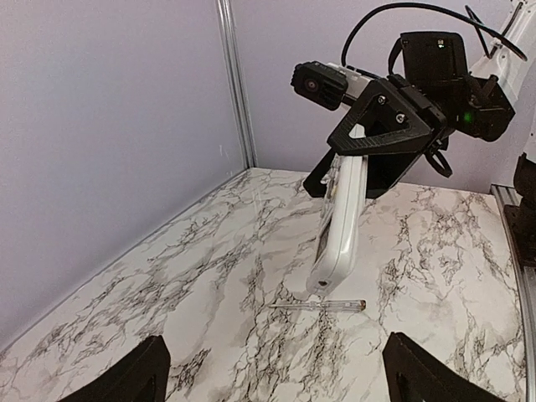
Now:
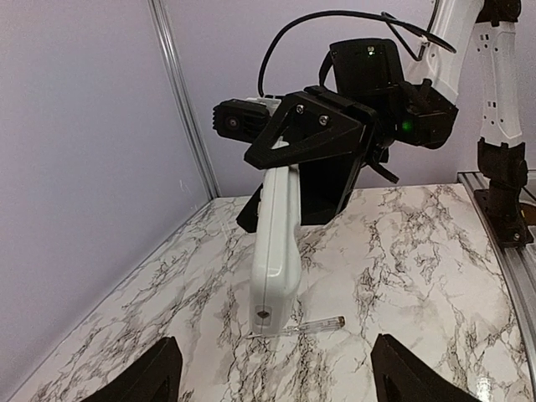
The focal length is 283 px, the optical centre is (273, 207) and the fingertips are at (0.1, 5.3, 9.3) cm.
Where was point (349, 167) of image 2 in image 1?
[408, 163]
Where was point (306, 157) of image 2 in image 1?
[379, 151]
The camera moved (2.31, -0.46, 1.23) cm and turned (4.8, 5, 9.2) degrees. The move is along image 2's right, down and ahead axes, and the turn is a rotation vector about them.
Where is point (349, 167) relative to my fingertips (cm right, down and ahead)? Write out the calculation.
Match in image 1: (408, 163)
Lens distortion: too large to triangulate
Estimated depth ≈ 20.6 cm
Right of the camera ≈ 5.7 cm
Down from the camera ≈ -2.9 cm
Offset = (right, down, depth) - fingertips = (5.7, -2.9, 20.6) - (0.1, 5.3, 9.3) = (5.6, -8.2, 11.3) cm
Between the fingers? no
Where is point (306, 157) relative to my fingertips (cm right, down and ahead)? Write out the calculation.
Match in image 1: (379, 151)
Lens distortion: too large to triangulate
Estimated depth ≈ 17.4 cm
Right of the camera = (x - centre x) · depth / focal length = (306 - 273) · 17.4 / 283 = 2.0 cm
Down from the camera = (y - centre y) · depth / focal length = (157 - 207) · 17.4 / 283 = -3.1 cm
Offset = (right, down, depth) - fingertips = (2.0, -3.1, 17.4) - (0.1, 5.3, 9.3) = (1.9, -8.4, 8.1) cm
Between the fingers? no
